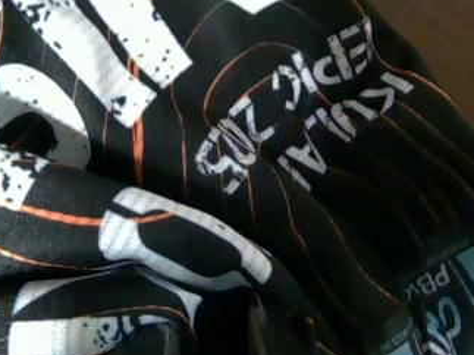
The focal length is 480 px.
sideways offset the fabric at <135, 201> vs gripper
1.4 centimetres left
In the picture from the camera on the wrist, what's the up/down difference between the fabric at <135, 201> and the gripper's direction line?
2.7 centimetres up
